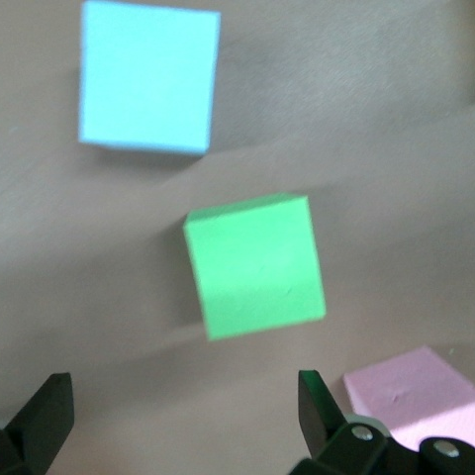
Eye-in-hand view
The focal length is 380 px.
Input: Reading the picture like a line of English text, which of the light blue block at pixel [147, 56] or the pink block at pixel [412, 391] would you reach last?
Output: The pink block
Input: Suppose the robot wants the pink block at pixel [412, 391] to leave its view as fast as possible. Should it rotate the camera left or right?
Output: Left
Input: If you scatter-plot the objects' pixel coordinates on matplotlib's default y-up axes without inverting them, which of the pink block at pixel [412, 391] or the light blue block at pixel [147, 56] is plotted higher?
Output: The pink block
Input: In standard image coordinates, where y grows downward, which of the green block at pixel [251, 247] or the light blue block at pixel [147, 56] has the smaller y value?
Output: The light blue block
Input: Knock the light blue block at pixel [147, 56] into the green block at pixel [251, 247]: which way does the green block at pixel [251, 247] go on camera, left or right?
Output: Right
